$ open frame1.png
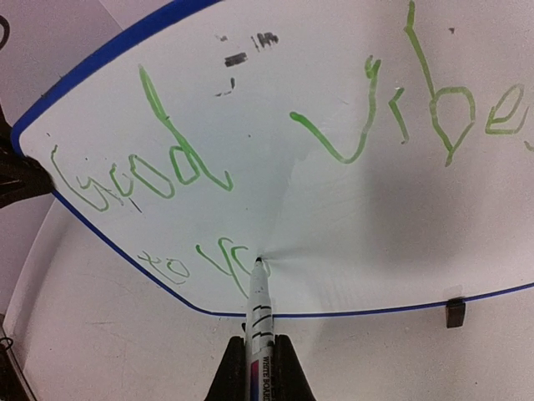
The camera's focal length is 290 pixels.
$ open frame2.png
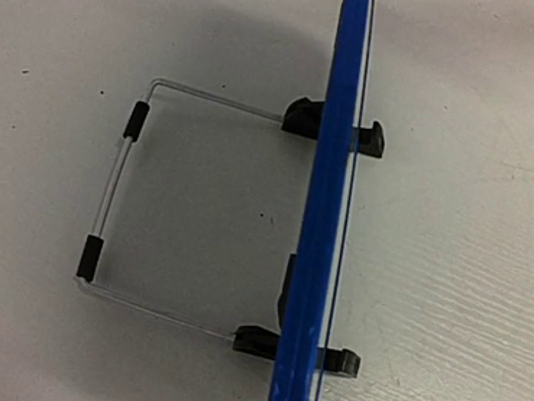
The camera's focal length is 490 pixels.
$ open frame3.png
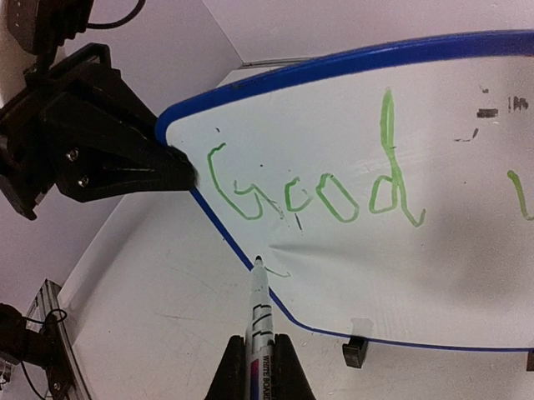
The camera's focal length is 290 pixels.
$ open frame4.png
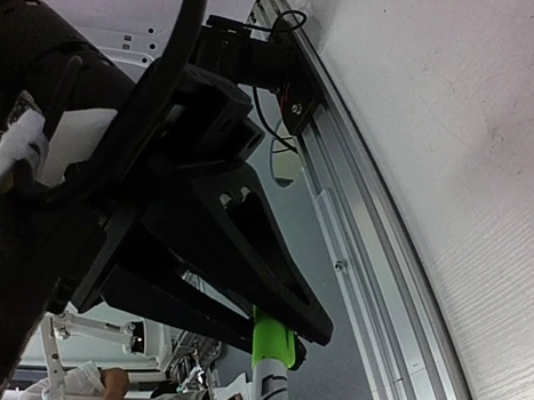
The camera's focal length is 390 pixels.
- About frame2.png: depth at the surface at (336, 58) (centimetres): 9.5
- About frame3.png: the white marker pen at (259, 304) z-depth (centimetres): 11.0
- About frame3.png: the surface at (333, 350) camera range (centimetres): 22.7
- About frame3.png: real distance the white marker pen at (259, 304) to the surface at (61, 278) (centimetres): 65.1
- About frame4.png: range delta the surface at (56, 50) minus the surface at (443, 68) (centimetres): -14.9
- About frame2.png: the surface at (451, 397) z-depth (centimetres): 28.2
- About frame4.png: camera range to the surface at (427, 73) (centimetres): 30.7
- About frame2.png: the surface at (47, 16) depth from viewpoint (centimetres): 38.5
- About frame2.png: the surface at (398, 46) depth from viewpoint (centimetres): 40.7
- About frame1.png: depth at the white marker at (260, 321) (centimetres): 10.1
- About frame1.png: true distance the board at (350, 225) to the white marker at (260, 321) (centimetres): 5.4
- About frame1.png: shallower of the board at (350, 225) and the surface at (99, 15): board at (350, 225)
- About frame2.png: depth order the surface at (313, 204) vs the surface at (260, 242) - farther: surface at (260, 242)
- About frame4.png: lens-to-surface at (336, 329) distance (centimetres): 37.2
